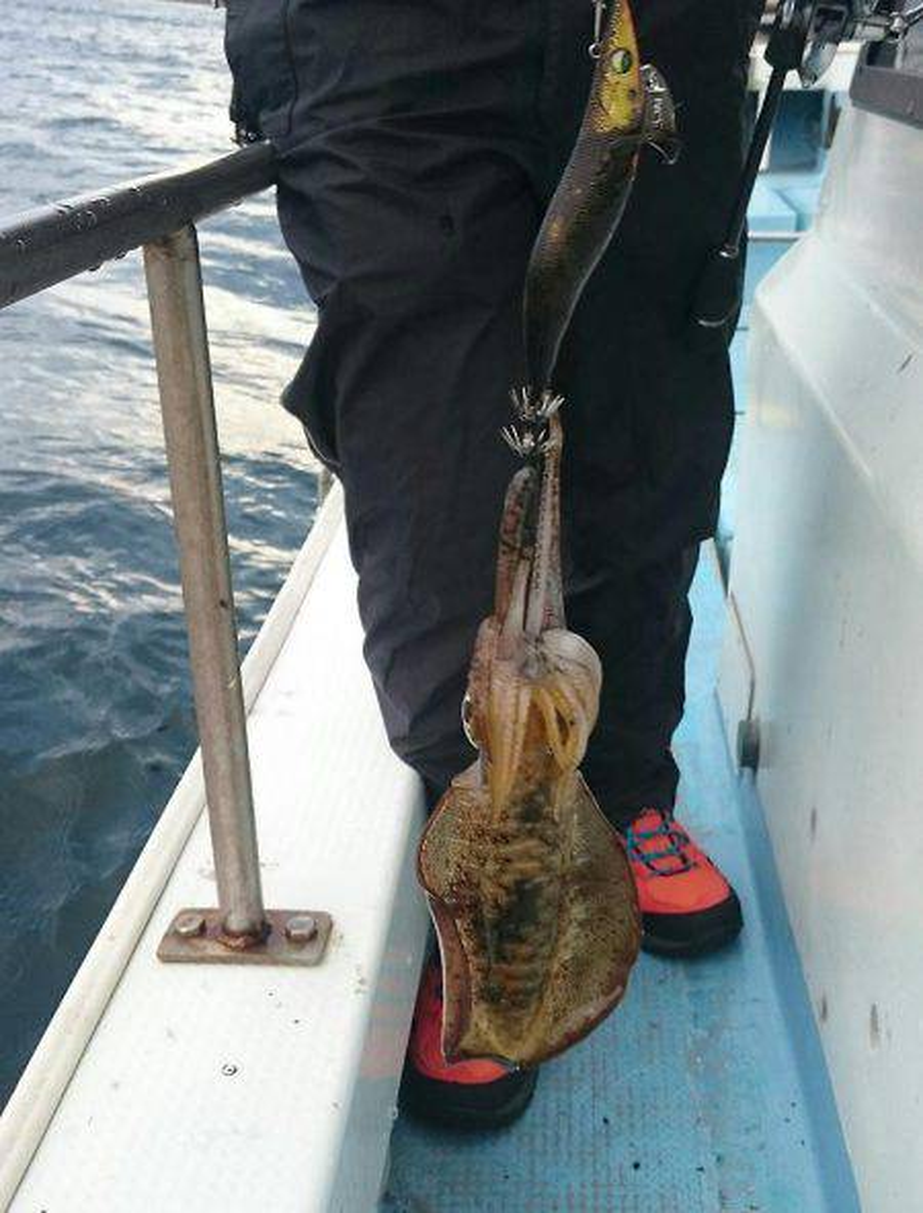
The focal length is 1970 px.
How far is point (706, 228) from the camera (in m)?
1.401
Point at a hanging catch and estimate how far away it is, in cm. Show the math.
Position in the image: (530, 819)
Edges: (524, 1060), (554, 419)
Size in pixels = √((554 − 524)² + (1060 − 419)²) = 642 px
True size ≈ 41.7 cm
Distance from the camera = focal length × true size ÷ size in pixels = 1970 × 41.7 ÷ 642 = 128.0 cm
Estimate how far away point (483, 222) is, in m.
1.347
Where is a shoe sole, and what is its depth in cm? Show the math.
Position in the image: (462, 1113)
Edges: (400, 1101), (528, 1105)
Size in pixels = √((528 − 400)² + (1105 − 1101)²) = 128 px
True size ≈ 10.2 cm
Distance from the camera = focal length × true size ÷ size in pixels = 1970 × 10.2 ÷ 128 = 157.0 cm
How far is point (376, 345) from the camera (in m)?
1.373
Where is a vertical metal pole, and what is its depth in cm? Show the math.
Position in the image: (206, 577)
Edges: (175, 232), (243, 941)
Size in pixels = √((243 − 175)² + (941 − 232)²) = 712 px
True size ≈ 48.0 cm
Distance from the camera = focal length × true size ÷ size in pixels = 1970 × 48.0 ÷ 712 = 132.8 cm
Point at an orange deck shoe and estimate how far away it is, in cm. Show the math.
Position in the image: (458, 1078)
Edges: (415, 1008), (499, 1127)
Size in pixels = √((499 − 415)² + (1127 − 1008)²) = 146 px
True size ≈ 11.7 cm
Distance from the camera = focal length × true size ÷ size in pixels = 1970 × 11.7 ÷ 146 = 157.9 cm
